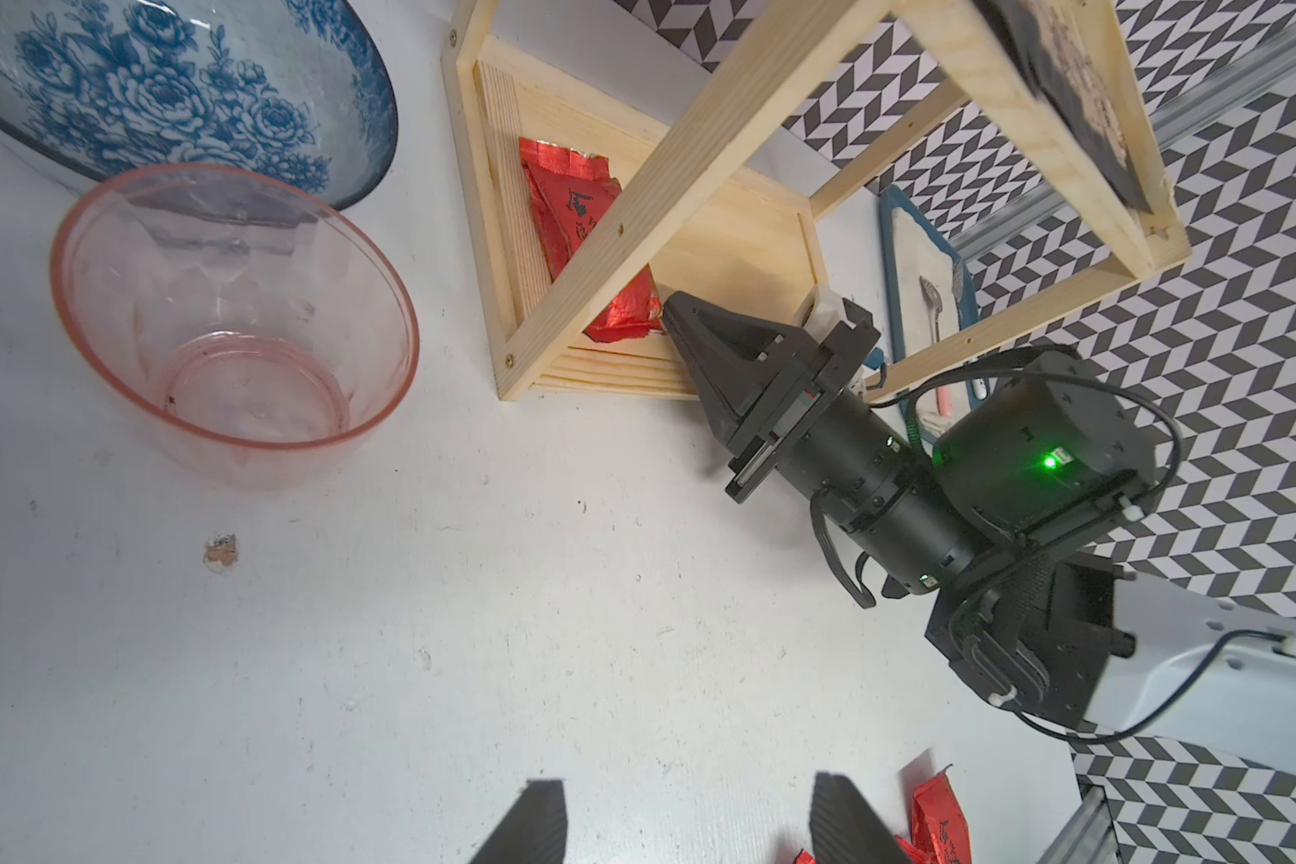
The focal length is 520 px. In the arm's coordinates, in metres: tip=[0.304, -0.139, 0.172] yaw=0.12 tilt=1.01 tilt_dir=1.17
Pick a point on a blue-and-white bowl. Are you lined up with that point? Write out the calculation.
Blue-and-white bowl: at (119, 85)
Where the gripper would land if lowered straight down: (423, 742)
Gap right in the image ≈ -0.137 m
Gap up in the image ≈ 0.202 m
Image right, in the arm's axes = (cos(yaw), sin(yaw)) = (cos(0.12), sin(0.12)) = (0.993, 0.120)
Image up, in the arm's axes = (-sin(yaw), cos(yaw)) = (-0.120, 0.993)
Move = gap right × image right + gap up × image up = -0.137 × (0.993, 0.120) + 0.202 × (-0.120, 0.993) = (-0.160, 0.184) m
Target = tip + move = (0.304, -0.139) + (-0.160, 0.184) = (0.144, 0.045) m
Length of the move = √((-0.160)² + 0.184²) = 0.244 m
Lined up (within 0.02 m)? 0.244 ≥ 0.02, so no
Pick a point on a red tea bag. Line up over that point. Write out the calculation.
Red tea bag: at (571, 184)
Where the gripper would land if lowered straight down: (423, 742)
Gap right in the image ≈ 0.021 m
Gap up in the image ≈ 0.251 m
Image right, in the arm's axes = (cos(yaw), sin(yaw)) = (cos(0.12), sin(0.12)) = (0.993, 0.120)
Image up, in the arm's axes = (-sin(yaw), cos(yaw)) = (-0.120, 0.993)
Move = gap right × image right + gap up × image up = 0.021 × (0.993, 0.120) + 0.251 × (-0.120, 0.993) = (-0.009, 0.252) m
Target = tip + move = (0.304, -0.139) + (-0.009, 0.252) = (0.295, 0.113) m
Length of the move = √((-0.009)² + 0.252²) = 0.252 m
Lined up before moving (within 0.02 m)? 0.252 ≥ 0.02, so no
